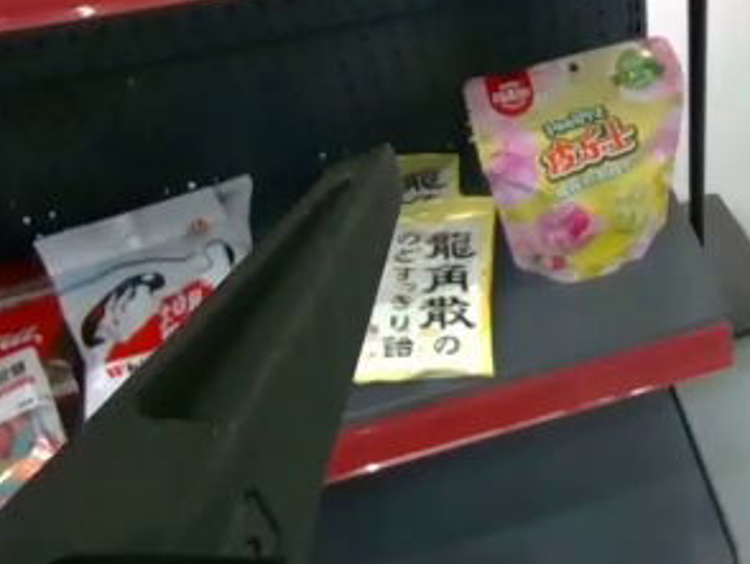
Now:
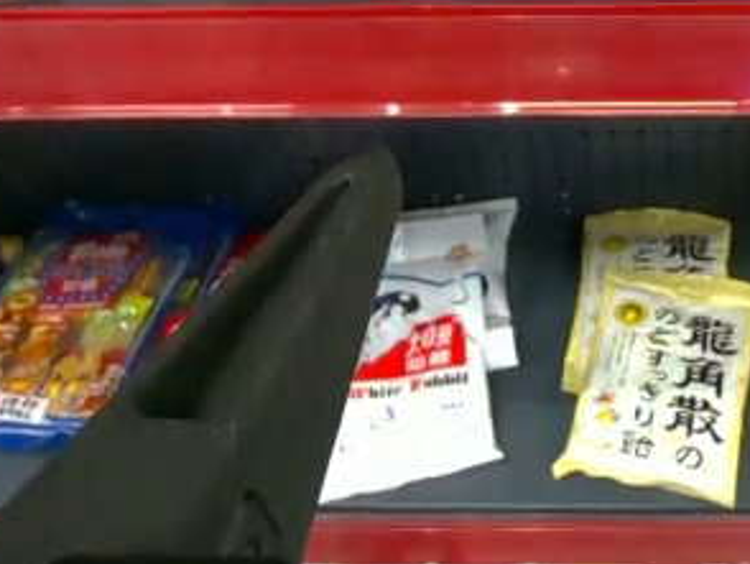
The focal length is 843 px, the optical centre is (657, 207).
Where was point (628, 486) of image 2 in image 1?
[397, 383]
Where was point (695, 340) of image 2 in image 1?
[437, 252]
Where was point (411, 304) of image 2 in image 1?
[157, 282]
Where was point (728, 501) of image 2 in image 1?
[488, 372]
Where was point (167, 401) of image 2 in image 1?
on the gripper
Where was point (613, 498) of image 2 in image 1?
[385, 398]
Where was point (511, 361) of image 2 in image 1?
hidden
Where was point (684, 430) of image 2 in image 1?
[438, 324]
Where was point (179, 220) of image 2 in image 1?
out of view
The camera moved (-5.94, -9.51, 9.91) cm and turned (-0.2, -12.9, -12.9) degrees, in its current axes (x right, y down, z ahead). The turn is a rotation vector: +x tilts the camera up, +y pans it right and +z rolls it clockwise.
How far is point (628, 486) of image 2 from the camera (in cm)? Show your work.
In image 1: (397, 383)
Lens distortion: small
Corrected for the turn = (397, 383) rotated by (0.2, 12.9, 12.9) degrees = (563, 333)
Shift in y = 333 - 486 = -153 px
Pixels from centre = 333 - 207 = 126 px
Depth = (focal length * move down - pixels from centre * move ahead) / shift = (843 * (-9.51) - 126 * 9.91) / (-153) = (-8016.93 - 1248.66) / (-153) = -9265.59 / (-153) = 60.6 cm
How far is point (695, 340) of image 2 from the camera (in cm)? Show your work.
In image 1: (437, 252)
Lens distortion: small
Corrected for the turn = (437, 252) rotated by (0.2, 12.9, 12.9) degrees = (626, 220)
Shift in y = 220 - 340 = -120 px
Pixels from centre = 220 - 207 = 13 px
Depth = (focal length * move down - pixels from centre * move ahead) / shift = (843 * (-9.51) - 13 * 9.91) / (-120) = (-8016.93 - 128.83) / (-120) = -8145.76 / (-120) = 67.9 cm
